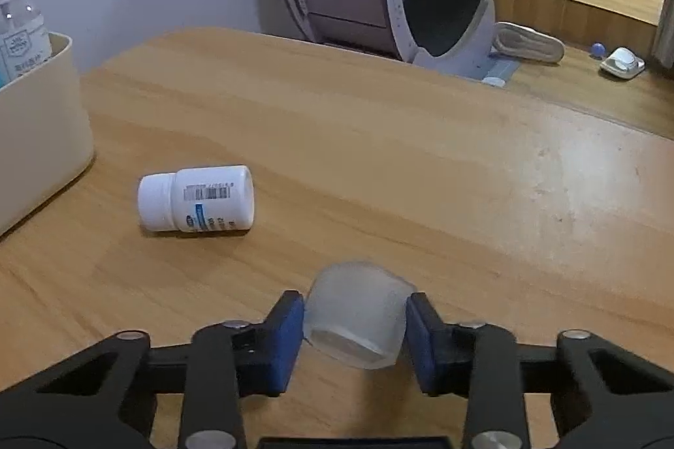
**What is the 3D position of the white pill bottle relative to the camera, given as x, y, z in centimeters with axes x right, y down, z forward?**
(-5.9, 0.5, 19.4)

